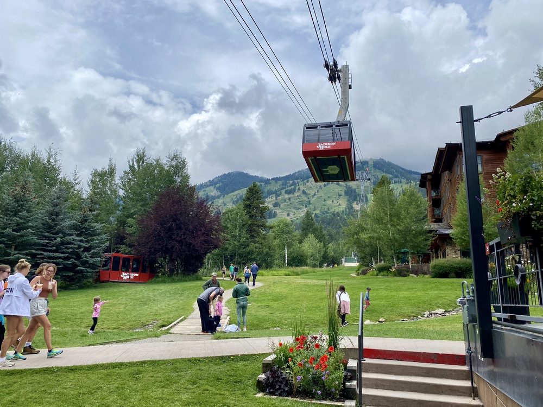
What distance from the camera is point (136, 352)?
903 centimetres

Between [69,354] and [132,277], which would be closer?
[69,354]

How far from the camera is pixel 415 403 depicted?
6.84 meters

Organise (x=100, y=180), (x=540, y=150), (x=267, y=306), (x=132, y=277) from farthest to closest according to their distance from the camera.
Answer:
(x=100, y=180), (x=132, y=277), (x=540, y=150), (x=267, y=306)

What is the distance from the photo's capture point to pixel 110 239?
51.7 meters

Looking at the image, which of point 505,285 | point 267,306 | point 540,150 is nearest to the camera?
point 505,285

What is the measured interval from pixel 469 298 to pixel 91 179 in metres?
55.0

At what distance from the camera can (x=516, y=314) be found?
5.85 meters

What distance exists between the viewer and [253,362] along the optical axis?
8289mm

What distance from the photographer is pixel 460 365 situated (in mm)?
7746

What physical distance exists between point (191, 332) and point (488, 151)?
124ft

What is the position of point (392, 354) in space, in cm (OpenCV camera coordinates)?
(235, 294, 814)

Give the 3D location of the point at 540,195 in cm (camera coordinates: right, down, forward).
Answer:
(305, -10, 477)

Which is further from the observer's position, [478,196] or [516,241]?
[478,196]

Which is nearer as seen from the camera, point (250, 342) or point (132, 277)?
point (250, 342)

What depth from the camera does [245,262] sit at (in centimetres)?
6744

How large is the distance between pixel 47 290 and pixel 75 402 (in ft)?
11.7

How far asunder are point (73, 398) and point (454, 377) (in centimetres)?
633

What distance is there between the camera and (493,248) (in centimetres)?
655

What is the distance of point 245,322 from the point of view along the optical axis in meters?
14.8

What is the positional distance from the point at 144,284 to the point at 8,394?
93.0 ft

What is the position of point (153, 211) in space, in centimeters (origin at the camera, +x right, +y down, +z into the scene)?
(-1098, 79, 3916)

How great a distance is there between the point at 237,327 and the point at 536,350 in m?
11.1
